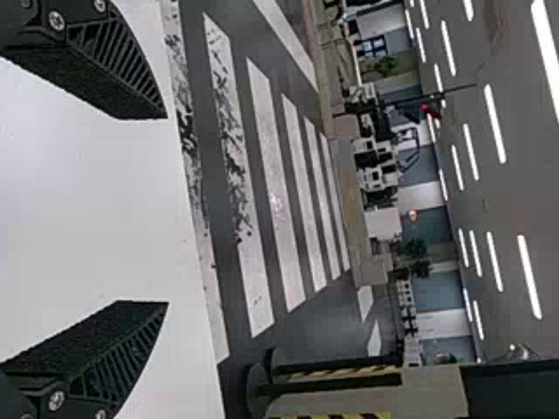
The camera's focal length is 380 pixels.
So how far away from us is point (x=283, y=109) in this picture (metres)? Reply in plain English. The distance from the camera to point (x=283, y=109) is 4.24 m.
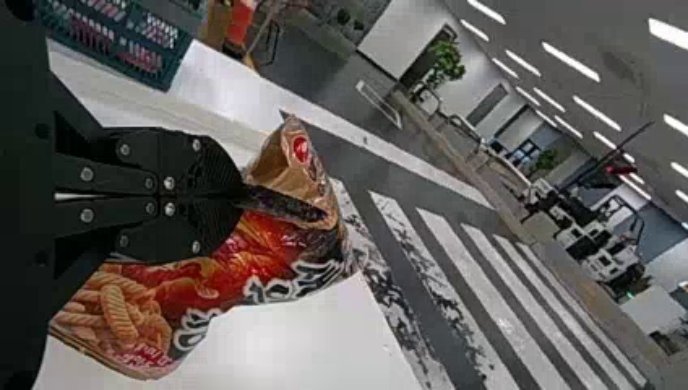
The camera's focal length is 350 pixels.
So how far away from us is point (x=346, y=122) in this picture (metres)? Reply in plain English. The distance from the camera to point (x=346, y=122) is 4.23 m.
